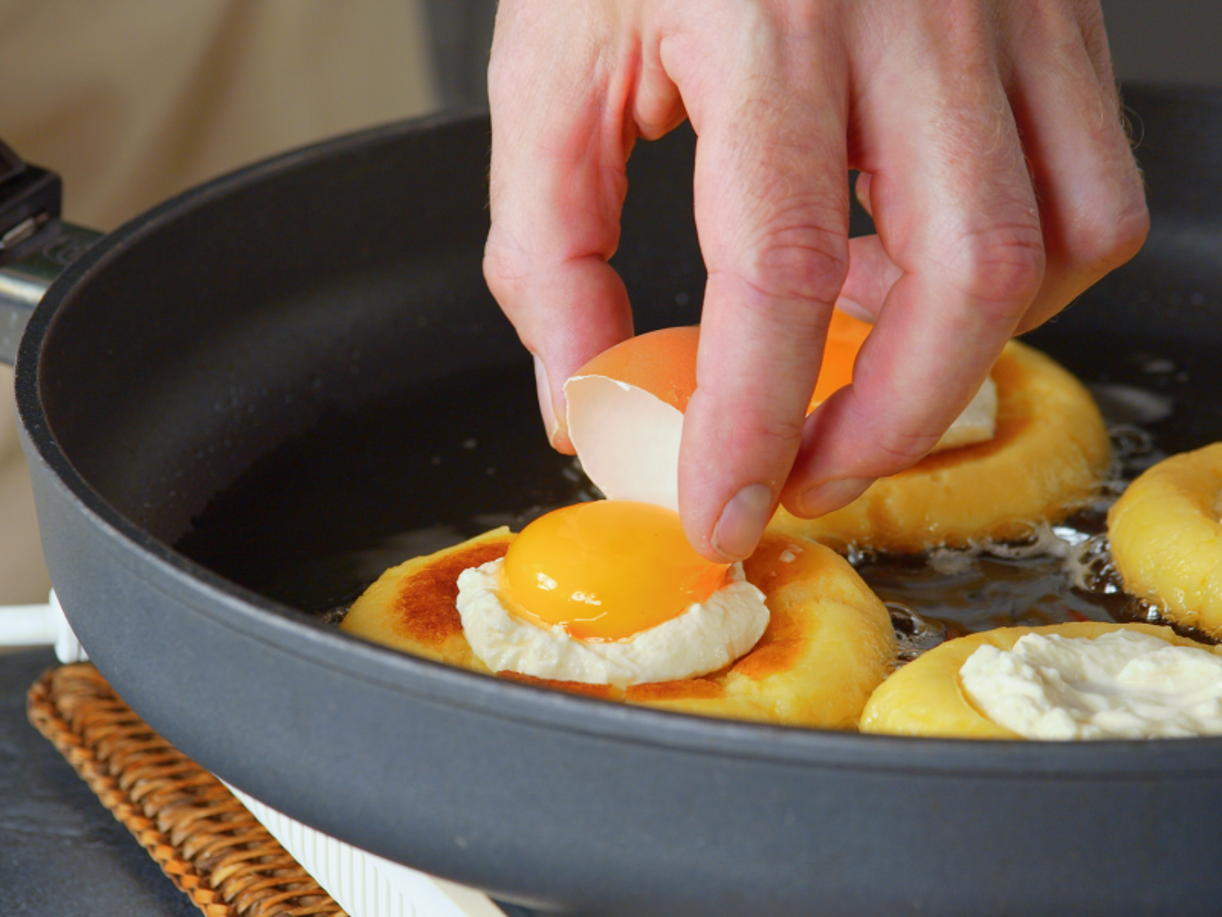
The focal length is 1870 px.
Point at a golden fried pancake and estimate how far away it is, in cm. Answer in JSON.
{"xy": [758, 685], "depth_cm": 31.2}
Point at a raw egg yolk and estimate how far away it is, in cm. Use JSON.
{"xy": [607, 569], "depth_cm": 32.1}
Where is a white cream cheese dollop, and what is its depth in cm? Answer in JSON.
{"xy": [611, 657], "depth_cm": 31.5}
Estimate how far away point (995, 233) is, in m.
0.271
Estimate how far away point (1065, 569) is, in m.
0.358
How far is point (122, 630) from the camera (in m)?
0.277
